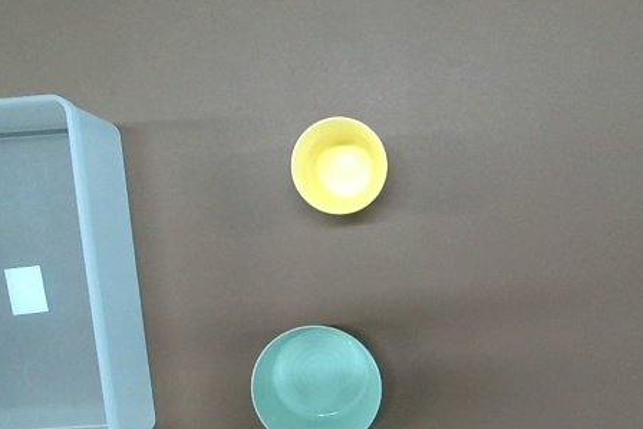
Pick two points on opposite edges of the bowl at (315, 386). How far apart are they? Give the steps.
True size ~ 12.4 cm
Edge pixels: (251, 388), (381, 388)
Size in the image = 381 - 251 = 130 px
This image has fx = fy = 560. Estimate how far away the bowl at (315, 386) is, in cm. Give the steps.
Distance = focal length * true size / size in the image = 560 * 12.4 / 130 = 53.4 cm
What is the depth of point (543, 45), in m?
0.51
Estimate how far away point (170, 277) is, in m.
0.54
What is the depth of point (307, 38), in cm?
50.7
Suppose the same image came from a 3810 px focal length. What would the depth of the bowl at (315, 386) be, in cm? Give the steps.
Distance = focal length * true size / size in the image = 3810 * 12.4 / 130 = 363.4 cm
